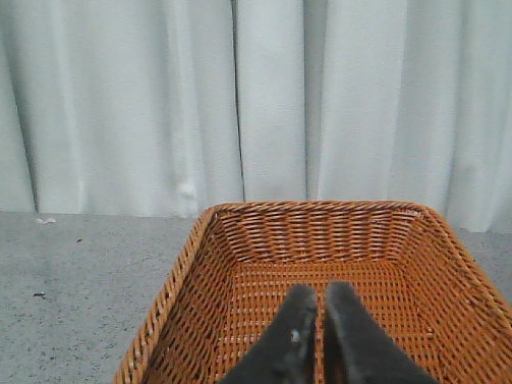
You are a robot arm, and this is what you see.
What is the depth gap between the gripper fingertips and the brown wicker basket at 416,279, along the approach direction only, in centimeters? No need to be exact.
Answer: 32 centimeters
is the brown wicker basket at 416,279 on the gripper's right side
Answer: Yes
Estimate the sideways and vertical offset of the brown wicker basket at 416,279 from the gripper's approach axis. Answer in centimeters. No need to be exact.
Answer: Right: 10 centimeters and down: 16 centimeters
